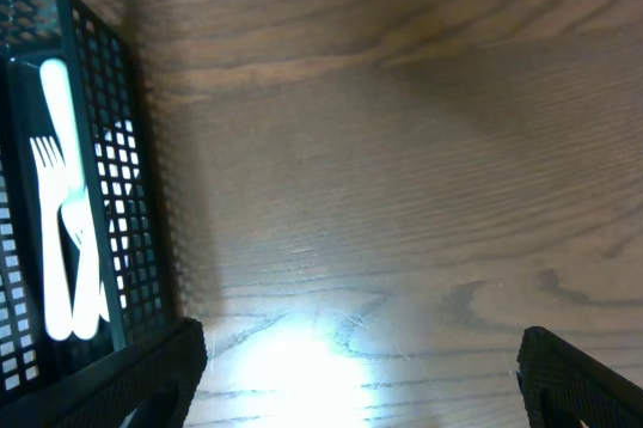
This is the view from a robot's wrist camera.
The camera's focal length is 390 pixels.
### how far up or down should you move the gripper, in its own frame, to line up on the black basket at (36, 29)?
up: 0.076 m

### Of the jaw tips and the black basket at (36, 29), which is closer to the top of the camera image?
the black basket at (36, 29)

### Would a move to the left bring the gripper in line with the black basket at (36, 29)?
yes

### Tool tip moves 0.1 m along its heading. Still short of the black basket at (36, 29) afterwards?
yes

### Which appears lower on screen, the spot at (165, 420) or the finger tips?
the spot at (165, 420)

